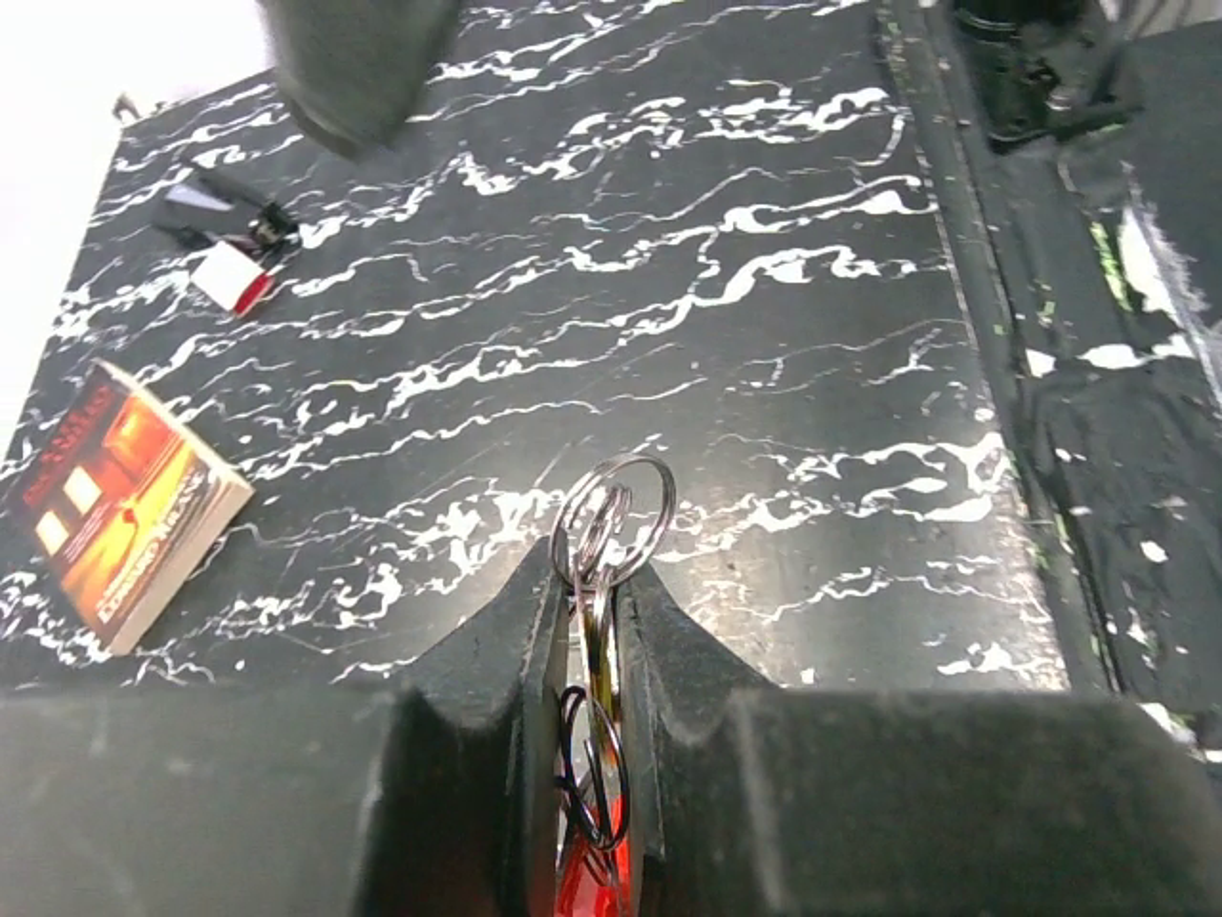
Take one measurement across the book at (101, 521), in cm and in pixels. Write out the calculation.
Physical size: about 13.0 cm
Opposite edges: (57, 580), (178, 422)
Apparent size = sqrt((178 - 57)^2 + (580 - 422)^2) = 199 px
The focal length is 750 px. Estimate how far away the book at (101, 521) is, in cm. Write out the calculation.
Depth = focal length * physical size / apparent size = 750 * 13.0 / 199 = 49.0 cm
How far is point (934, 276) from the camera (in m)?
0.373
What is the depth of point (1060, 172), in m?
0.373
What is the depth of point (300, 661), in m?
0.413
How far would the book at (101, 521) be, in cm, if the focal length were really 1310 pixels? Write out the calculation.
Depth = focal length * physical size / apparent size = 1310 * 13.0 / 199 = 85.6 cm
